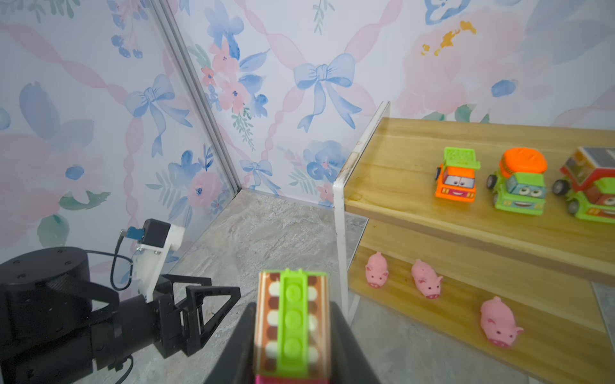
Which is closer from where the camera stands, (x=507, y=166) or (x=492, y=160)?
(x=507, y=166)

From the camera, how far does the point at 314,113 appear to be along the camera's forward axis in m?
0.551

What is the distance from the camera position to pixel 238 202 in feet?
2.634

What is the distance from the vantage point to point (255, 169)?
2.583ft

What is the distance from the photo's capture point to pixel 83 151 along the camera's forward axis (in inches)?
18.37

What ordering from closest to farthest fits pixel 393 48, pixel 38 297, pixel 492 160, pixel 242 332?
pixel 242 332, pixel 38 297, pixel 492 160, pixel 393 48

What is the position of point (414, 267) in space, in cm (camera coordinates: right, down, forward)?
(18.5, 10.7, 32.2)

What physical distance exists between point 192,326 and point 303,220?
458 millimetres

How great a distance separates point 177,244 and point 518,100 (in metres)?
0.578

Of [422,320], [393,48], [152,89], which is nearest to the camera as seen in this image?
[422,320]

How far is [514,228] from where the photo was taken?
0.576ft

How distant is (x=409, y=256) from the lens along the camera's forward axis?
35.7 centimetres

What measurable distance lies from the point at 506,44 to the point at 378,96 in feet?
0.639

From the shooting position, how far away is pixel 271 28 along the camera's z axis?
47.4 centimetres

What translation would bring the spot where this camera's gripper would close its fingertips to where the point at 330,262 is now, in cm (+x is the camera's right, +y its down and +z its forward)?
(10.2, 12.3, 46.3)

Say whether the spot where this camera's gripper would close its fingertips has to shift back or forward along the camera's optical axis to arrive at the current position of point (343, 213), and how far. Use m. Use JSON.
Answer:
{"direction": "forward", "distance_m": 0.143}

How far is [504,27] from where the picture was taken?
32.3cm

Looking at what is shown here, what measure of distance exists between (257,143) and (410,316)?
58.1cm

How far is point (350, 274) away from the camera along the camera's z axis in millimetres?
356

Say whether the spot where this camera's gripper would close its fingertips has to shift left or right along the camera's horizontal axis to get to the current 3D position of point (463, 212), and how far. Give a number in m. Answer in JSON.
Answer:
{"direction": "right", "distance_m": 0.158}

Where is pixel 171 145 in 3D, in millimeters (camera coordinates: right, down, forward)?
(-352, -129, 640)

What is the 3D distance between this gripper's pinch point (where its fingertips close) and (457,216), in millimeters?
183

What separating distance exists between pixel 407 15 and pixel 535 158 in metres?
0.314

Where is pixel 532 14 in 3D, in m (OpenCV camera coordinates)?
(0.341, -0.234, 0.305)

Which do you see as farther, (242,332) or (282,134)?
(282,134)

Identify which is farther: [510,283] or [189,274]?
[189,274]

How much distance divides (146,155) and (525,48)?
794mm
